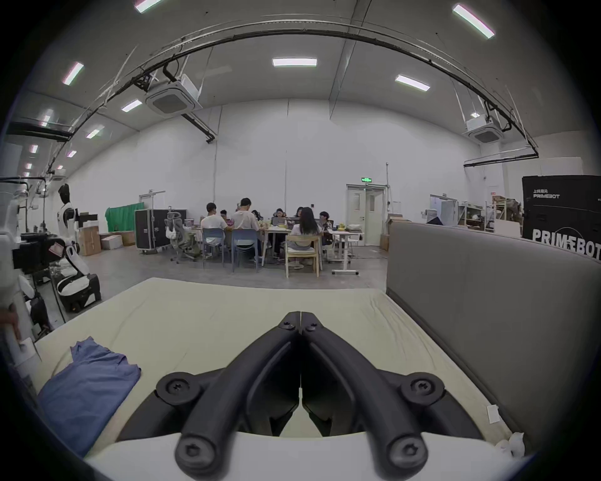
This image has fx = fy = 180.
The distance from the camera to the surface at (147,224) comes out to 3.83 m.
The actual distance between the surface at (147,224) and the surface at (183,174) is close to 2.82 m.
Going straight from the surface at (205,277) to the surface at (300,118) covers 5.95 m.
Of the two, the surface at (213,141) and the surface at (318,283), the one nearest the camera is the surface at (318,283).
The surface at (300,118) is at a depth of 5.44 m.
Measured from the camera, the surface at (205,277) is 2.74 m away.
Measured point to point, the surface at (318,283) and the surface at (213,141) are 6.28 m apart.
